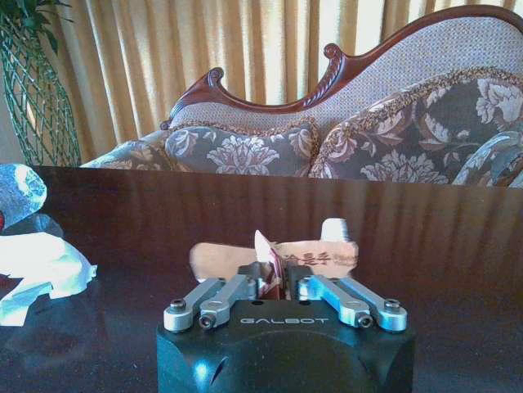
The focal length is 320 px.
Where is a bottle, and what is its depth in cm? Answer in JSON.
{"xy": [16, 192], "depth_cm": 34.0}
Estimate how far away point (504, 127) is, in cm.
109.0
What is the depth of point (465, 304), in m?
0.21
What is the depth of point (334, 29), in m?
1.82
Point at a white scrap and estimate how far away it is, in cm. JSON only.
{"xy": [41, 265], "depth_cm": 20.9}
